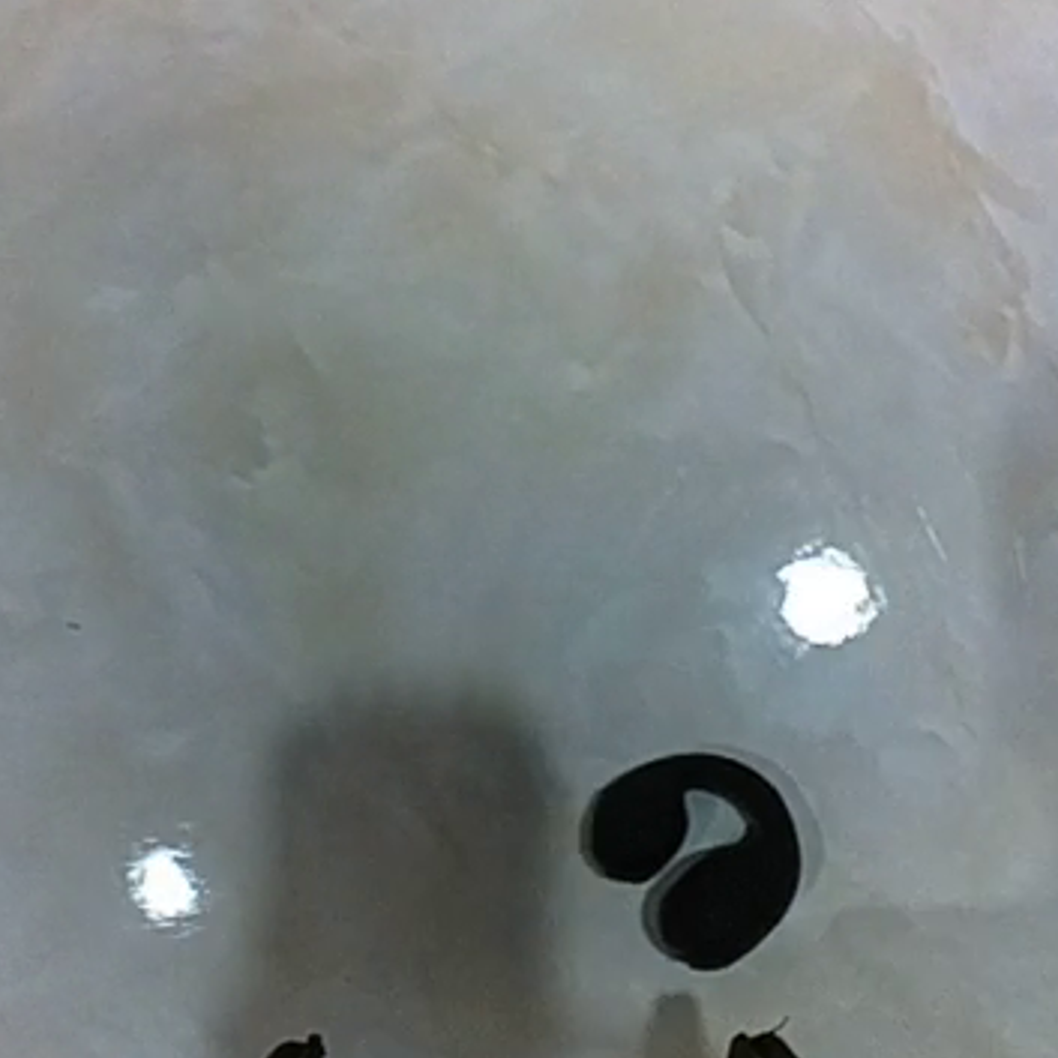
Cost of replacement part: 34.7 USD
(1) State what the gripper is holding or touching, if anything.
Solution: Nothing visible
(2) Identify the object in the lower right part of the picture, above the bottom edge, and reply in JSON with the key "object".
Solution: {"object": "black curved C-shaped object, possibly a neck pillow"}
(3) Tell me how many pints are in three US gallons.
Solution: There are 24 US pints in three US gallons.
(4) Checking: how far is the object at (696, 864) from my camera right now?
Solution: About 0.124 meters
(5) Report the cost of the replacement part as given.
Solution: 34.7 USD
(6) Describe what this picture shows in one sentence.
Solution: A black, curved C-shaped object lies on a glossy, marbled pale grey surface with two bright light reflections and a blurry dark shadow, while two dark tips show at the bottom edge.
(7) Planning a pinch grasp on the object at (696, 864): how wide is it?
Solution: About 0.021 meters
